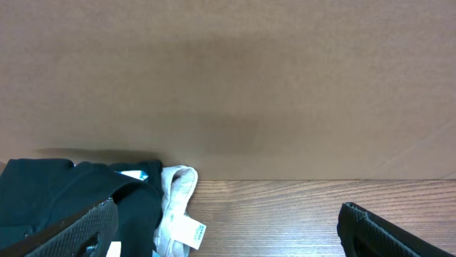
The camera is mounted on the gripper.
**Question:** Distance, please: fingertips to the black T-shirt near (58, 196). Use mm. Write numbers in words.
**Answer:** two hundred fifty-nine millimetres

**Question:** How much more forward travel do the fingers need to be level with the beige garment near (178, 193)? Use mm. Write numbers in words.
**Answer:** two hundred thirty-four millimetres

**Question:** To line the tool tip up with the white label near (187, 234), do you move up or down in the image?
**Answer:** down

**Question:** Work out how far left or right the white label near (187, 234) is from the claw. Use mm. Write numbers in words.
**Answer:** left sixty-five millimetres

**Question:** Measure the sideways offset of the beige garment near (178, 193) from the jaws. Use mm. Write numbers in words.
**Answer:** left eighty-six millimetres

